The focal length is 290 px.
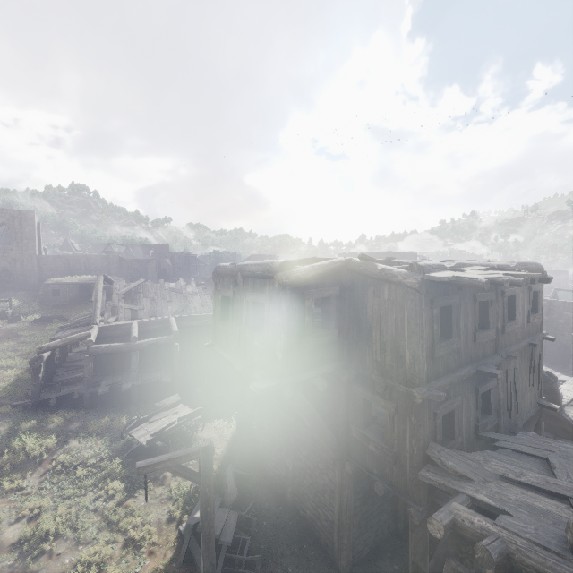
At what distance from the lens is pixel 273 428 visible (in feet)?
38.0

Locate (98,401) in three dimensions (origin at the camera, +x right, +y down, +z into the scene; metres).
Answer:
(-10.83, 6.64, 16.55)

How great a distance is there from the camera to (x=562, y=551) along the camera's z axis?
4.13 metres

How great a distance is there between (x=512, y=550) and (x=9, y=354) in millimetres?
30545

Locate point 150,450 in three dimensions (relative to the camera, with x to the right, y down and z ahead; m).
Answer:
(-6.01, 7.28, 12.70)

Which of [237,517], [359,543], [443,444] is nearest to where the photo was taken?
[443,444]

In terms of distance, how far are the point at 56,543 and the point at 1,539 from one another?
5.35 feet

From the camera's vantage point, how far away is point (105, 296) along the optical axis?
20.5 m

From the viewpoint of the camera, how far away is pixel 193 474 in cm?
630

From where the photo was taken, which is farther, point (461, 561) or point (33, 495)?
point (33, 495)

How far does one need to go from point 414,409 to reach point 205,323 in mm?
16497

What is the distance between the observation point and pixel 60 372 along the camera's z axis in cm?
1889

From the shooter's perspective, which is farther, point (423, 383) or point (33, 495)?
point (33, 495)

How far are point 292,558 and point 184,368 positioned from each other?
45.0 ft

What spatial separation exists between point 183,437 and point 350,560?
865 centimetres

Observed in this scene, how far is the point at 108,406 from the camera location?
1627 cm

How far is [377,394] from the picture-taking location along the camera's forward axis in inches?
301

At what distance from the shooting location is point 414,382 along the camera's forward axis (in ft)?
22.2

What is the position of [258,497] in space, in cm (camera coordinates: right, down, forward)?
(-108, 805, 1094)

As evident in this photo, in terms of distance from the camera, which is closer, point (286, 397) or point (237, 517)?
point (286, 397)

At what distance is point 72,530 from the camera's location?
8.88m

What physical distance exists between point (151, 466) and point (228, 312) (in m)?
5.43

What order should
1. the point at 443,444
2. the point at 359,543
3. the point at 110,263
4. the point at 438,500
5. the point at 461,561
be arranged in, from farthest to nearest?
the point at 110,263
the point at 359,543
the point at 443,444
the point at 438,500
the point at 461,561
